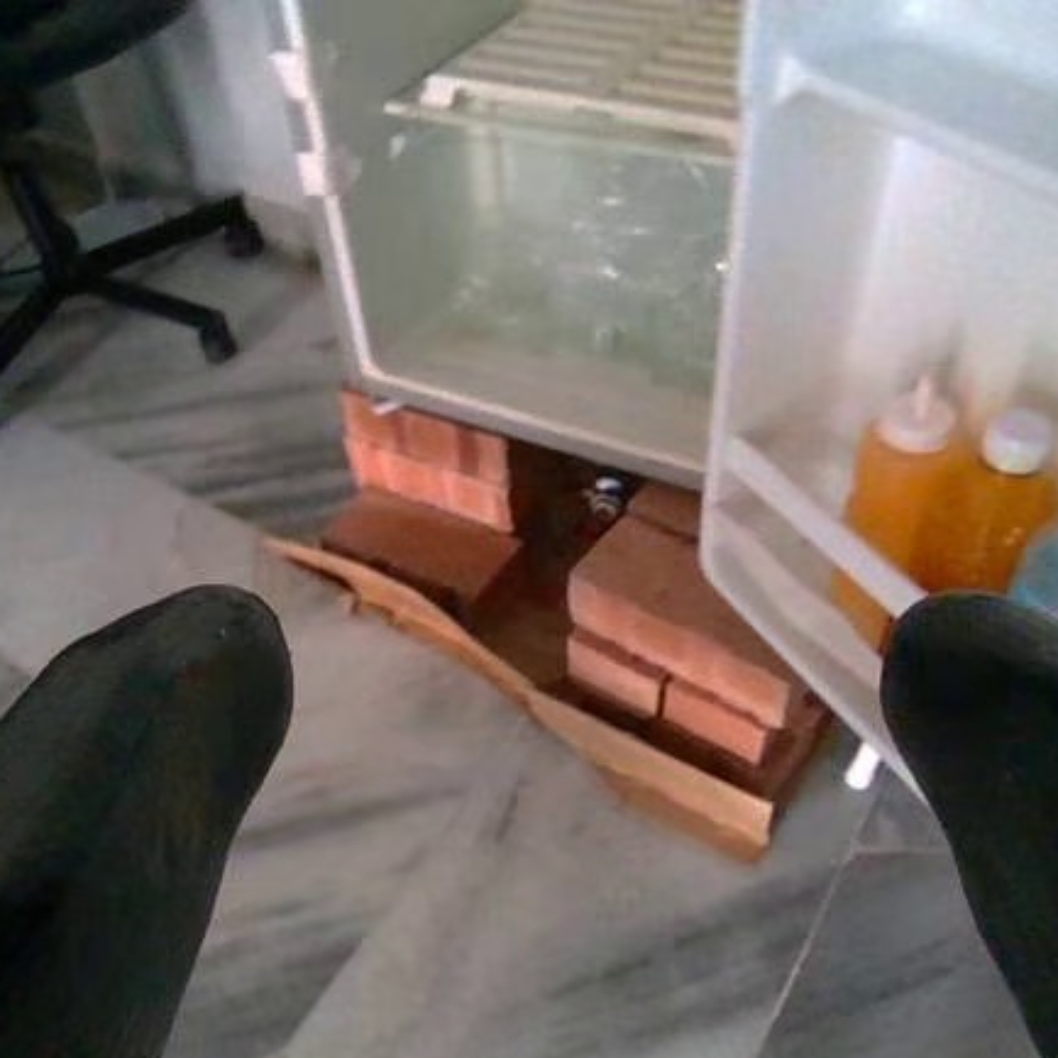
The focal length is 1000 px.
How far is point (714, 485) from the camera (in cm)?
59.5
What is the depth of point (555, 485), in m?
0.986
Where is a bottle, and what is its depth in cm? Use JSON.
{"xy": [1003, 494], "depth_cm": 45.3}
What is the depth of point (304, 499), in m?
1.133
